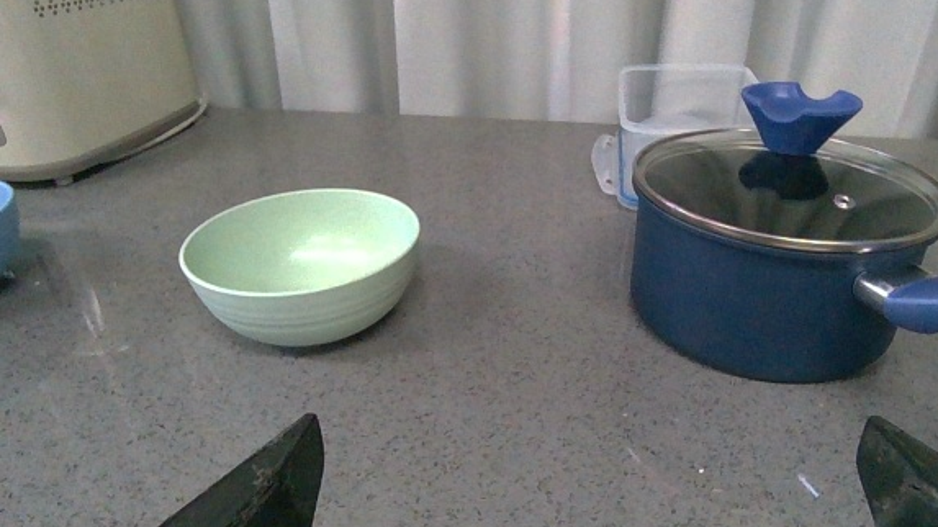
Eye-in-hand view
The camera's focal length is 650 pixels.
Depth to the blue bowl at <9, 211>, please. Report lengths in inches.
16.2 in.

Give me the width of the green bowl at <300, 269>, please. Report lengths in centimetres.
Maybe 11.8 cm.

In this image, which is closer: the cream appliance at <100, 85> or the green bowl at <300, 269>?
The green bowl, it seems.

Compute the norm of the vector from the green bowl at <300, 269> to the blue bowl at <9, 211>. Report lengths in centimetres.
Just about 18.4 cm.

